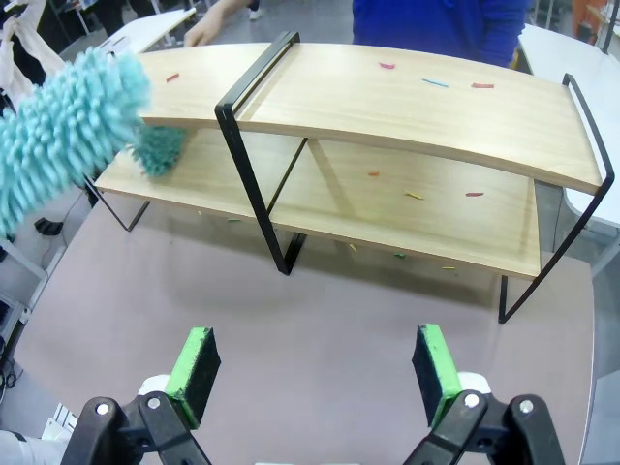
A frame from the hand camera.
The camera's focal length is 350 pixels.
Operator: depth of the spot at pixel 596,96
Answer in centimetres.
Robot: 84.9 centimetres
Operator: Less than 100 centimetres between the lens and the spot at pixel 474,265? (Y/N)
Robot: Y
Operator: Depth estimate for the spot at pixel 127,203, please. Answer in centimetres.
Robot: 80.7 centimetres
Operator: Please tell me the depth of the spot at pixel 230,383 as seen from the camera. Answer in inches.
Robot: 21.2 inches
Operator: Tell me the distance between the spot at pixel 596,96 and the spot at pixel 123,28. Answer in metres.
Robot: 2.615 metres
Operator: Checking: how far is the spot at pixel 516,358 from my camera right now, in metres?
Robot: 0.489 metres
